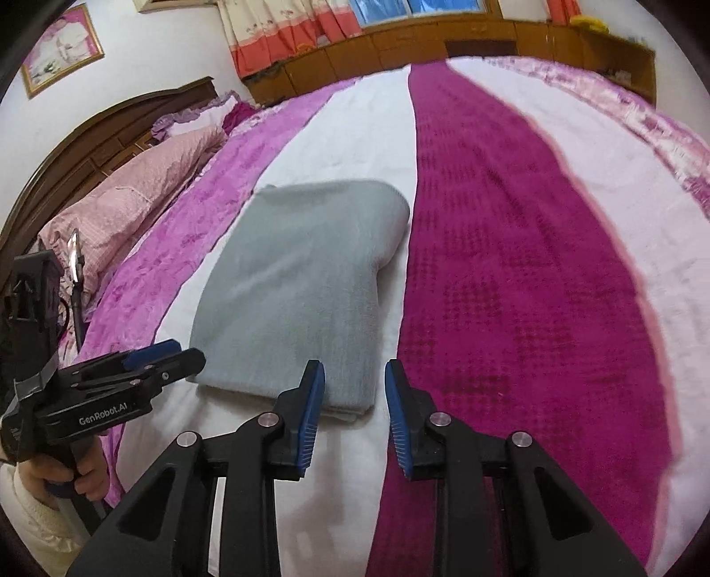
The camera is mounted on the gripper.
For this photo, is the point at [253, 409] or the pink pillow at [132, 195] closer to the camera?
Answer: The point at [253, 409].
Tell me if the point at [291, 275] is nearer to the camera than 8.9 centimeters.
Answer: No.
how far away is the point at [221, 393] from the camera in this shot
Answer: 18.3 centimeters.
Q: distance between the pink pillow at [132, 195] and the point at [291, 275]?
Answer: 76.5 centimeters.
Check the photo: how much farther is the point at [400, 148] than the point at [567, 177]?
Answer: 13.1 centimeters.
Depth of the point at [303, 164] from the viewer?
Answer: 41.1 centimeters.
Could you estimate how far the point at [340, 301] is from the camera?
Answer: 14.9 centimeters.
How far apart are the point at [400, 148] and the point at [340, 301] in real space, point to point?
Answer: 28.0 centimeters.
